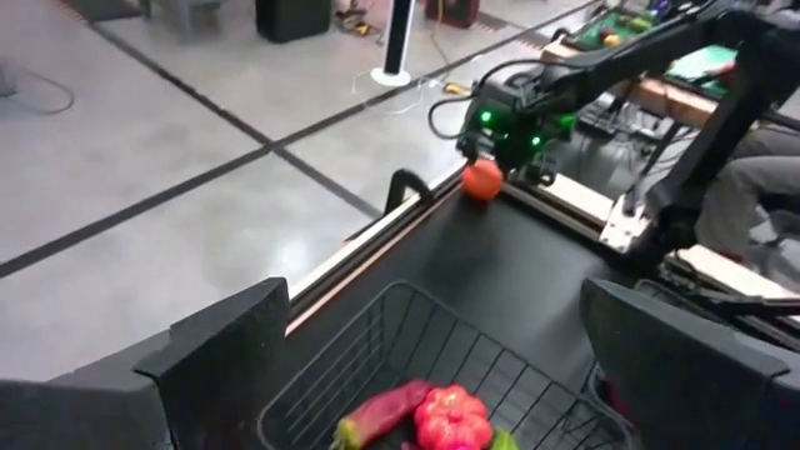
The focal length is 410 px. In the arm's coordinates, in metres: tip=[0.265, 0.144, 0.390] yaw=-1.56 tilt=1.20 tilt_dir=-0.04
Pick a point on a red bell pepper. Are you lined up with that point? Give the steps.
Red bell pepper: at (451, 416)
Where the gripper would land if lowered straight down: below the picture
Offset right in the picture ~ 0.085 m
Offset up in the picture ~ 0.118 m
Picture right, in the arm's axes = (cos(yaw), sin(yaw)) = (cos(-1.56), sin(-1.56)) = (0.011, -1.000)
Picture up, in the arm's axes = (-sin(yaw), cos(yaw)) = (1.000, 0.011)
Move = offset right * picture right + offset up * picture up = 0.085 * (0.011, -1.000) + 0.118 * (1.000, 0.011) = (0.119, -0.084) m
Goal = tip + move = (0.265, 0.144) + (0.119, -0.084) = (0.384, 0.060) m
Distance to move = sqrt(0.119**2 + (-0.084)**2) = 0.146 m
Lined up (within 0.02 m)? 0.146 >= 0.02, so no
